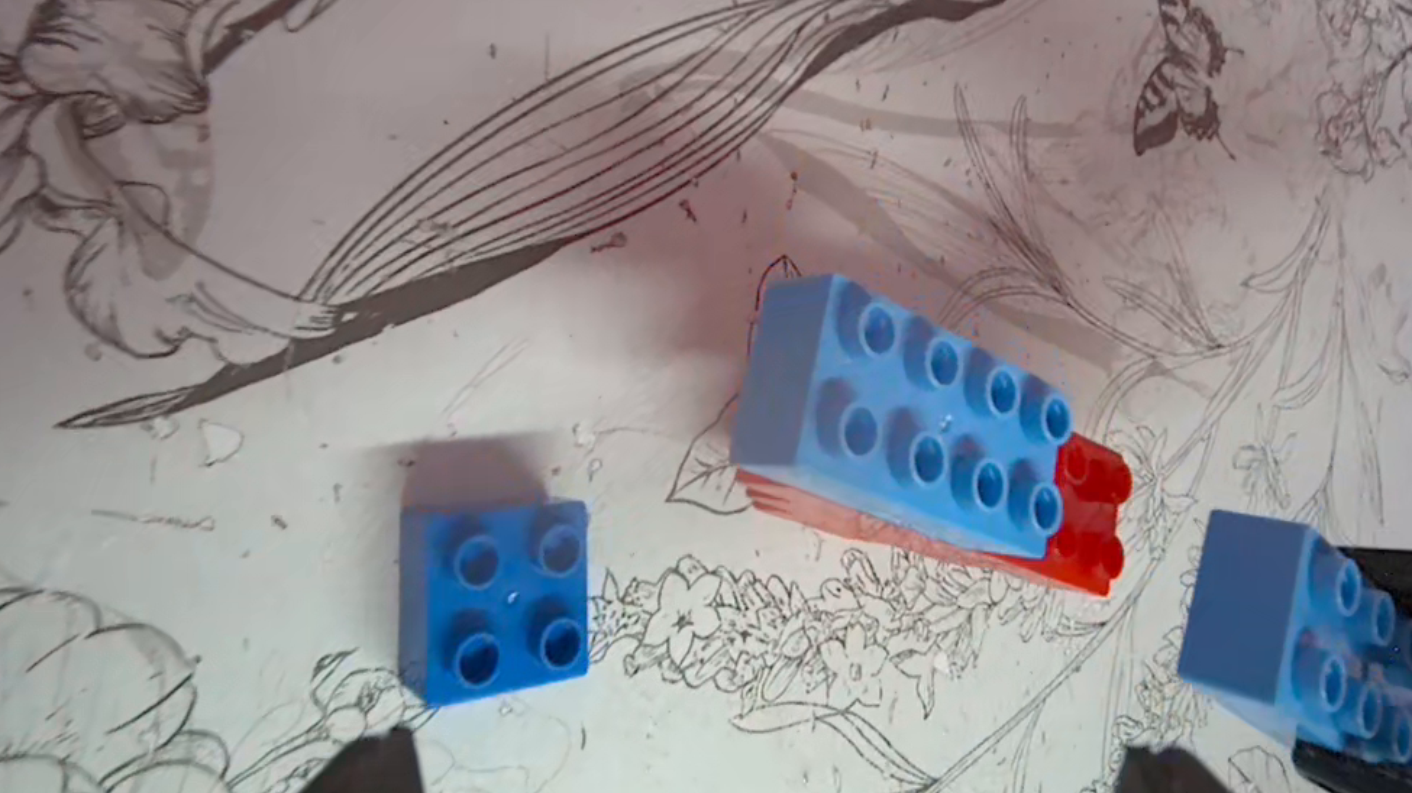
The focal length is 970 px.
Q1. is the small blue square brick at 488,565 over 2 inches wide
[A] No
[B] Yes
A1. [A] No

